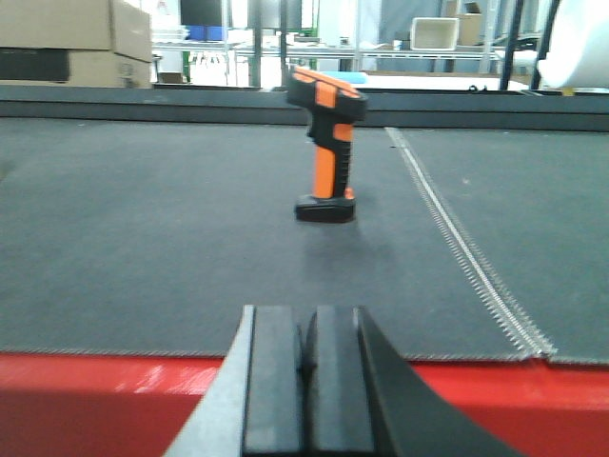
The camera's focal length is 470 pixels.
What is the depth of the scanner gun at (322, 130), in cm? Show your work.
True size ≈ 17.0 cm
Edges: (312, 222), (329, 76)
Size in pixels = √((329 - 312)² + (222 - 76)²) = 147 px
Distance = focal length · true size / size in pixels = 470 · 17.0 / 147 = 54.4 cm
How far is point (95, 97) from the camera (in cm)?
128.7
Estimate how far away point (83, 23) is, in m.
1.243
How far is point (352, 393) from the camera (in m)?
0.086
